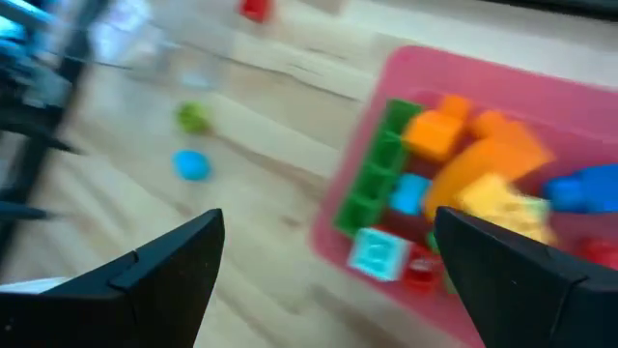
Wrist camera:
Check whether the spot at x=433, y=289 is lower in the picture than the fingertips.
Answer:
Yes.
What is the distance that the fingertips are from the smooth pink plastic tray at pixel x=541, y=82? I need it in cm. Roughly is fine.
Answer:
It measures 26 cm.
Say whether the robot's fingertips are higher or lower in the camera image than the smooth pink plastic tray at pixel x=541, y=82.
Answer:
The robot's fingertips are lower in the camera image.
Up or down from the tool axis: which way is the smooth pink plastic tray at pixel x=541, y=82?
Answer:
Go up.
